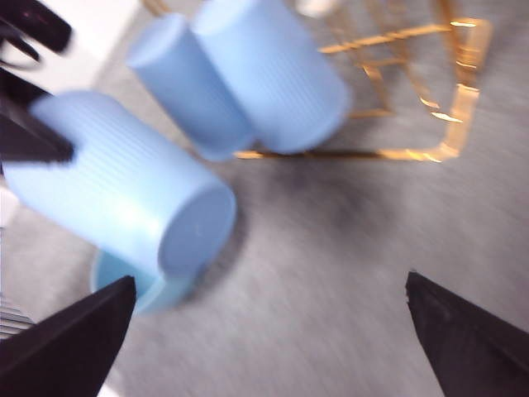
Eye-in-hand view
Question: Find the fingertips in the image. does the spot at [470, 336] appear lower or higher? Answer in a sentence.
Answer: The spot at [470, 336] is lower in the image.

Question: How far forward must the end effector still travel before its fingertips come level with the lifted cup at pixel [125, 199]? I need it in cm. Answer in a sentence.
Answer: The approach depth from the fingertips to the lifted cup at pixel [125, 199] is about 7.3 centimeters.

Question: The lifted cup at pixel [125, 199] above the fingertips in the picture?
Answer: Yes.

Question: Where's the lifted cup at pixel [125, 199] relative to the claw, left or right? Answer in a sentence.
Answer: To bring the tool in line with the lifted cup at pixel [125, 199], nudge it left.

